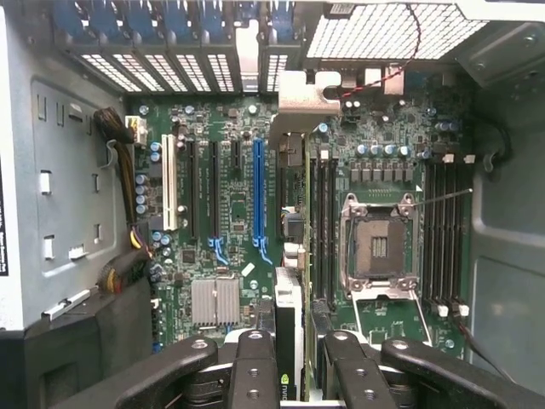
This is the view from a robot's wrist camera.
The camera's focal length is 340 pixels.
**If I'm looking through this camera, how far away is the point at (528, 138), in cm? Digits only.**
26.0

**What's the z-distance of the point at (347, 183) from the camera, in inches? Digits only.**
12.5

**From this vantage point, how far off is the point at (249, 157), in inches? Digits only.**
12.3

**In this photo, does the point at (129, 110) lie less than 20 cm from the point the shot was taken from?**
No

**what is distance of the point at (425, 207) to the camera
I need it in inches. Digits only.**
12.7

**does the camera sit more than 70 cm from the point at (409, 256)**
No

